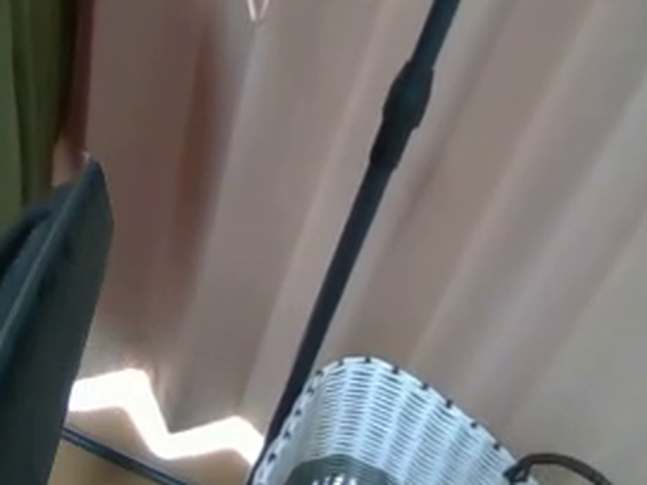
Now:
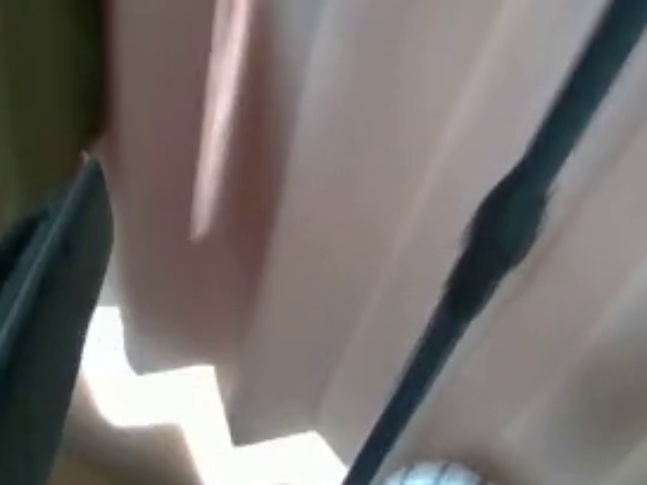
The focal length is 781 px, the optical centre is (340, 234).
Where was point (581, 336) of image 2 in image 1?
[460, 261]
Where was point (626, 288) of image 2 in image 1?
[489, 211]
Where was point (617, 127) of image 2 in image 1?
[468, 76]
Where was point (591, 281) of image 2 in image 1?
[462, 209]
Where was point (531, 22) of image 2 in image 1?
[403, 0]
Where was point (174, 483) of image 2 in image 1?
[123, 453]
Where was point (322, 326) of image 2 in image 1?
[252, 292]
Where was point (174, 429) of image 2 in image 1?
[120, 411]
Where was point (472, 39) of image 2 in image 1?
[363, 17]
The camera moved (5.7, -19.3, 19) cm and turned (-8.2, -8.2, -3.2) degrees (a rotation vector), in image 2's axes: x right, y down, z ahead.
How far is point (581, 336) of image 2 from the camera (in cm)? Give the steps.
In image 1: (460, 261)
Lens distortion: small
Without the rotation = (460, 261) rotated by (8.2, 8.2, 3.2) degrees = (580, 158)
Disparity in y = 158 − 336 = -178 px
Pixels from centre = 158 − 234 = -76 px
Depth = (focal length × move down − pixels from centre × move ahead) / disparity = (781 × (-19.3) − (-76) × 19) / (-178) = (-15073.3 − (-1444)) / (-178) = -13629.3 / (-178) = 76.6 cm
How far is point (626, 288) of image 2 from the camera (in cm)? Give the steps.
In image 1: (489, 211)
Lens distortion: small
Without the rotation = (489, 211) rotated by (8.2, 8.2, 3.2) degrees = (616, 107)
Disparity in y = 107 − 288 = -181 px
Pixels from centre = 107 − 234 = -127 px
Depth = (focal length × move down − pixels from centre × move ahead) / disparity = (781 × (-19.3) − (-127) × 19) / (-181) = (-15073.3 − (-2413)) / (-181) = -12660.3 / (-181) = 69.9 cm
